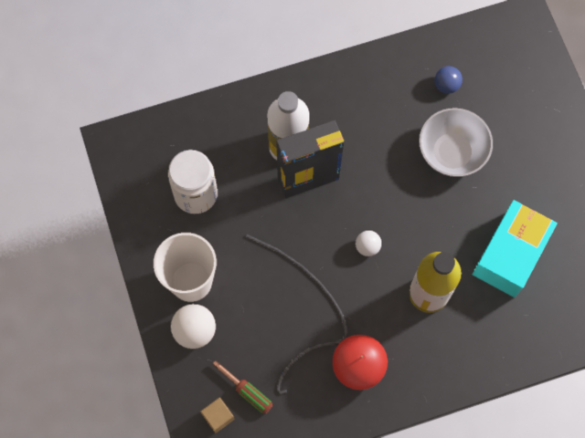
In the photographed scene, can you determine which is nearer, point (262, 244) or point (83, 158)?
point (262, 244)

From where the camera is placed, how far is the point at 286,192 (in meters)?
1.764

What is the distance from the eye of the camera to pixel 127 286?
5.724 feet

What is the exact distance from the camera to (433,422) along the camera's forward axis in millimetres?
2331

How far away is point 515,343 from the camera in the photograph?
1719mm

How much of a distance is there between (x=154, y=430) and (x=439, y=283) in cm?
94.5

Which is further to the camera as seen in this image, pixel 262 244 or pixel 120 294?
pixel 120 294

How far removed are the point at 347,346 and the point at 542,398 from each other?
0.848 metres

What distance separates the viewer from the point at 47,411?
2334 mm

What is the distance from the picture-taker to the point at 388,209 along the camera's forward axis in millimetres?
1785

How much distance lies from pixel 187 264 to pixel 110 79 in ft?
3.077

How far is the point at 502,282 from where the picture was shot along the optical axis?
67.28 inches

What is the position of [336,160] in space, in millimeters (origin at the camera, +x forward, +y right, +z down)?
(1706, 68, -90)

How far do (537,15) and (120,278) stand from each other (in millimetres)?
1061

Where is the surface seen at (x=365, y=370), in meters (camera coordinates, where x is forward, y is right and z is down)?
(1.633, 0.106, 0.221)

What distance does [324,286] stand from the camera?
5.711 feet
